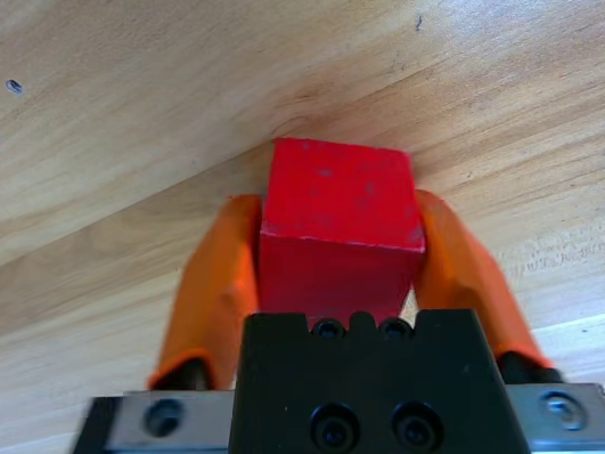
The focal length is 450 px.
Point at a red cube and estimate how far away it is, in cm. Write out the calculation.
Pixel: (342, 236)
Edges: (261, 226), (423, 245)
Size in the image = √((423 − 261)² + (245 − 226)²) = 163 px
True size ≈ 4.1 cm
Distance from the camera = focal length × true size / size in the image = 450 × 4.1 / 163 = 11.3 cm
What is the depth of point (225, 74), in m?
0.124
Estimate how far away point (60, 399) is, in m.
0.274
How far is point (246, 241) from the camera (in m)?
0.117
